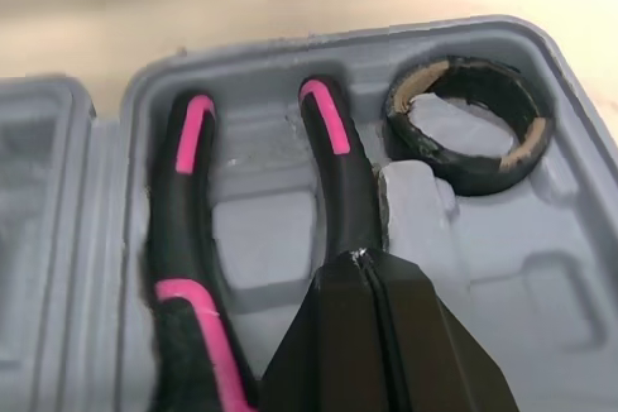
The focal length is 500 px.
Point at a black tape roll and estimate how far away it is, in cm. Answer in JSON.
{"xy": [489, 85], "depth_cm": 14.0}
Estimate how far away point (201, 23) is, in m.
0.193
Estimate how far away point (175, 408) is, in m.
0.094
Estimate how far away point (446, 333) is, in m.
0.067
